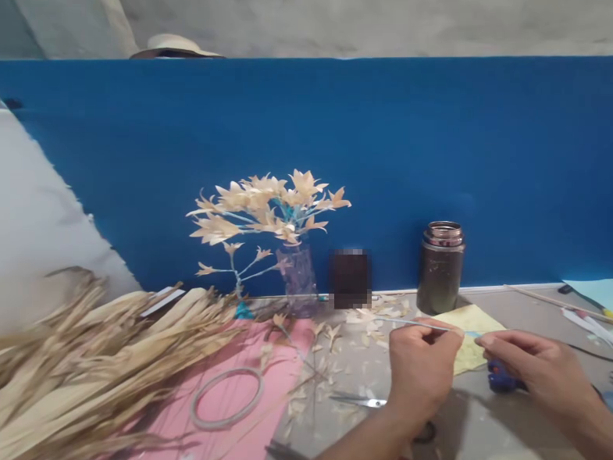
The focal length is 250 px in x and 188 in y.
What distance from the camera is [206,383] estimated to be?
42.9 cm

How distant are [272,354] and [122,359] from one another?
0.19m

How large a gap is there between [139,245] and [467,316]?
69.5 centimetres

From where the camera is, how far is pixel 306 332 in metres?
0.49

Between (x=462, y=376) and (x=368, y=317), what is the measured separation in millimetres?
249

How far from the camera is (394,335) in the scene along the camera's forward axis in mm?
265

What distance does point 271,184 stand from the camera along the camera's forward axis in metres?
0.41

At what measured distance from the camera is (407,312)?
0.48 m

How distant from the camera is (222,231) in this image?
13.27 inches

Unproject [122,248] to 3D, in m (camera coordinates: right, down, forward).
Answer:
(-0.356, 0.049, 0.624)

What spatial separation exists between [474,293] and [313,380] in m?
0.40

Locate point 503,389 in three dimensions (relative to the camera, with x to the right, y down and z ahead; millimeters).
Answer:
(267, 295, 290)

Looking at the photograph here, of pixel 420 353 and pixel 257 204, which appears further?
pixel 257 204

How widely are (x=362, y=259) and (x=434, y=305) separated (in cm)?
19.0

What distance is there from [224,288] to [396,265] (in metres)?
0.42

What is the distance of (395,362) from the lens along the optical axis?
0.804 ft

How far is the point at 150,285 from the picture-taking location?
0.67m

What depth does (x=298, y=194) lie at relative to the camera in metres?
0.37

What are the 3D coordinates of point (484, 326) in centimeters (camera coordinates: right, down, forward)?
(32.3, 23.9, 39.2)
